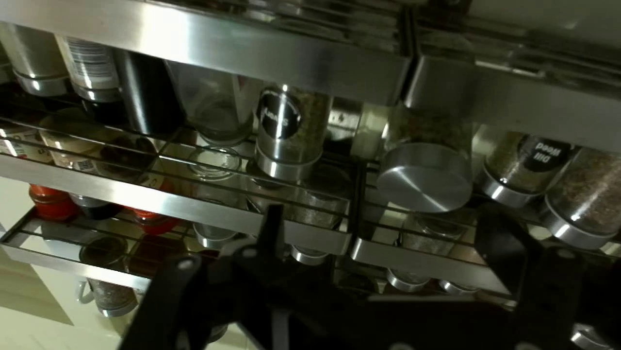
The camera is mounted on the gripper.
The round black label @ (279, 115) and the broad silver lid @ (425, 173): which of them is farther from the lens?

The round black label.

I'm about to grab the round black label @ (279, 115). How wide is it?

0.026 metres.

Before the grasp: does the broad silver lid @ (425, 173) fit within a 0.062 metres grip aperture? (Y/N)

Y.

